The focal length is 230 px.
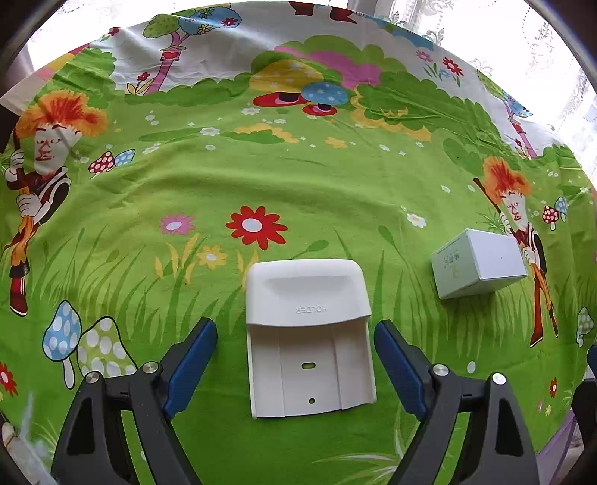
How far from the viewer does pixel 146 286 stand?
0.410 ft

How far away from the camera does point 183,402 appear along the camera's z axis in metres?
0.068

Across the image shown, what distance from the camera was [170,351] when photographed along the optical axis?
0.082 metres

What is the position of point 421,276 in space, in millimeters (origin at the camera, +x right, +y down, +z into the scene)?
(91, 13, 146)

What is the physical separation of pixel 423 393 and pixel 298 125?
238 millimetres

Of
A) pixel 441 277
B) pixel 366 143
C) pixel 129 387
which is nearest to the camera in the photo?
pixel 129 387

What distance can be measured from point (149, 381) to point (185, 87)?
306 millimetres

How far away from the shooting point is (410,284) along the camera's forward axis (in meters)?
0.143

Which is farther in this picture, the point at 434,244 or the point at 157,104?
the point at 157,104

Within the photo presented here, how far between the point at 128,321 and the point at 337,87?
319 millimetres

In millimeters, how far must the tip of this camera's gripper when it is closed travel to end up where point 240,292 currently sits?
35

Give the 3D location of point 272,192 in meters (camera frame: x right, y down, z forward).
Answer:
(-0.017, -0.048, 0.165)

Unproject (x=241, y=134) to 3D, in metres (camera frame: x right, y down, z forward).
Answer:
(-0.051, -0.119, 0.195)

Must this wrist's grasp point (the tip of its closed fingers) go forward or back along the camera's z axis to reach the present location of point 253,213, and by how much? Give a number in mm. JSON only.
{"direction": "forward", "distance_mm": 26}

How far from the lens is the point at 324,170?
0.182 meters

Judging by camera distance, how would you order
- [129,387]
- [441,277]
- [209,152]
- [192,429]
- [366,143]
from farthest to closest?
[366,143] → [209,152] → [441,277] → [192,429] → [129,387]

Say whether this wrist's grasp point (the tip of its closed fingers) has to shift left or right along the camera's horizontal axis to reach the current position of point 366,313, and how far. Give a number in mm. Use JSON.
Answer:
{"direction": "right", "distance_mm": 36}

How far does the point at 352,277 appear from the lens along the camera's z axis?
4.53 inches

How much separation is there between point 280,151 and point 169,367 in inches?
7.17

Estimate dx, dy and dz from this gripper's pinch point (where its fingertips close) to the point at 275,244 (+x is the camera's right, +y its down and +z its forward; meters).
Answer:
(-0.012, -0.043, 0.017)

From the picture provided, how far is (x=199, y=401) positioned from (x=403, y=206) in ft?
0.662

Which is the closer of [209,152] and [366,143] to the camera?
[209,152]

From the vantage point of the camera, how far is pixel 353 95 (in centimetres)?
22.9

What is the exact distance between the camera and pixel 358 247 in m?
0.152

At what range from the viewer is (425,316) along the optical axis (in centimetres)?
13.4

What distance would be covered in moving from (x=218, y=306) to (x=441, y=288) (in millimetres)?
148

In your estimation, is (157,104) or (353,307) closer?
(353,307)
